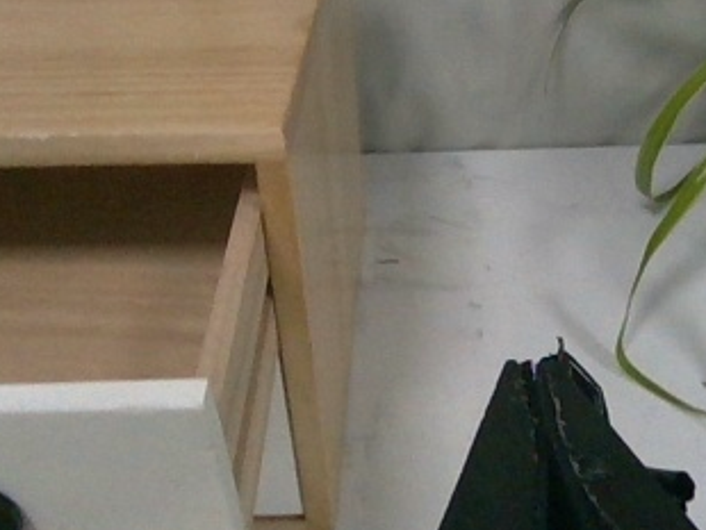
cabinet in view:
yes
